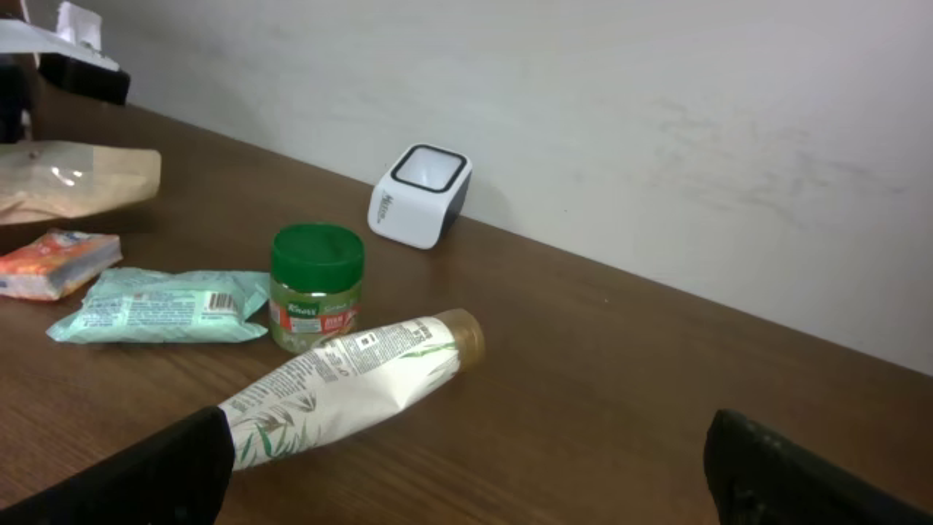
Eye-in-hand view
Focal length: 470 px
Tell me where the ribbed green lid is, measured from the fingertips: x, y, z in cm, camera axes x forward, y left, z up.
=> (24.1, 10.4, 4.3)
Taking the point where the gripper's fingers meet when closed as the origin, give the x, y, z location of the tube in cm along the camera axes, x forward, y left, z up.
=> (20.9, 6.0, -3.7)
